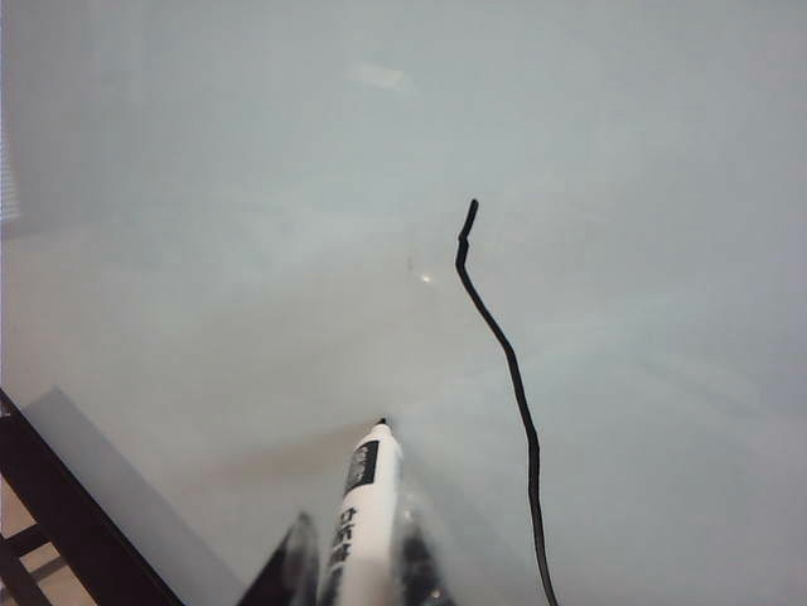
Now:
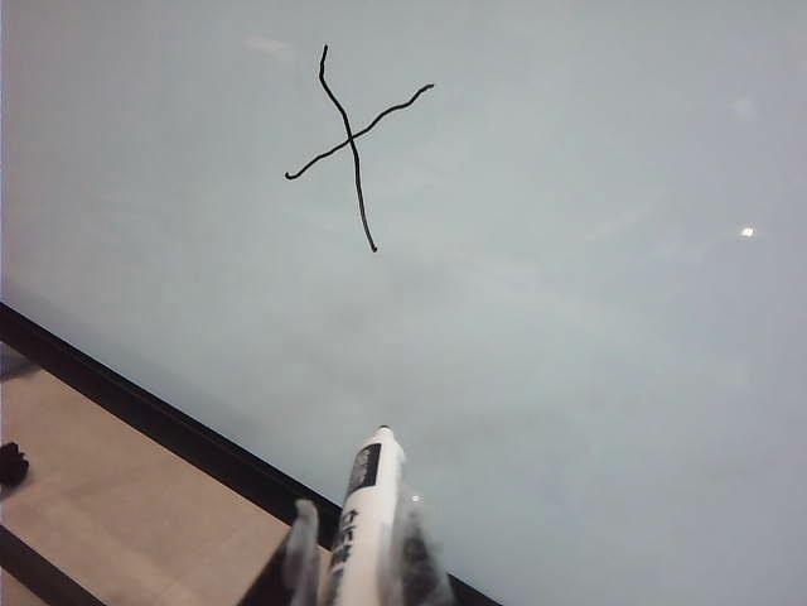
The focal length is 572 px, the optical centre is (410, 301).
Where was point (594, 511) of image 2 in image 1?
out of view
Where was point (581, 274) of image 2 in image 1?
out of view
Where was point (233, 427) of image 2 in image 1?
out of view
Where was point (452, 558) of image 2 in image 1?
out of view
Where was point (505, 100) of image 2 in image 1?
out of view
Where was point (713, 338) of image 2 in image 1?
out of view
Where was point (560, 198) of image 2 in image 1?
out of view
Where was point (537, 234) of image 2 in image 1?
out of view
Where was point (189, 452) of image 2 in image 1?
out of view
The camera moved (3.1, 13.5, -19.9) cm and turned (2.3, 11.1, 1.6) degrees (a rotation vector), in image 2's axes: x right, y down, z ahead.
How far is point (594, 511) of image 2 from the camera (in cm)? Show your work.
In image 1: out of view, so can't triangulate
Depth by eye ≈ 34.9 cm
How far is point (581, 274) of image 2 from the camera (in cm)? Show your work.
In image 1: out of view, so can't triangulate
Depth by eye ≈ 31.5 cm
